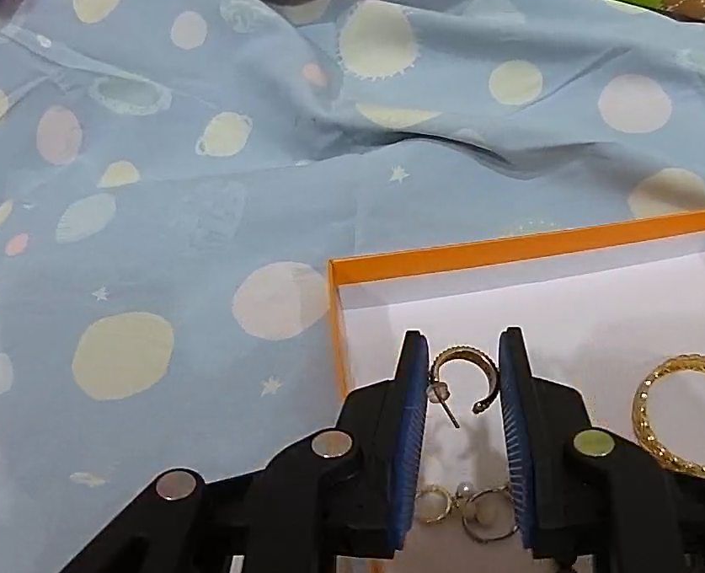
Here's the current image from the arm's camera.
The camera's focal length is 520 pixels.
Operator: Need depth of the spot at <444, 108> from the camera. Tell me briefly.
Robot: Looking through the camera, the spot at <444, 108> is about 11.7 in away.
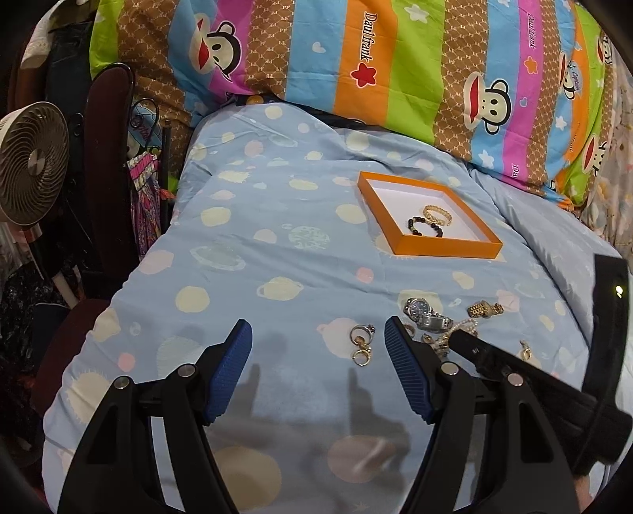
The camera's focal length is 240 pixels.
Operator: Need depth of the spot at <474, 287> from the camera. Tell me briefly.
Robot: Looking through the camera, the spot at <474, 287> is about 10.5 in away.
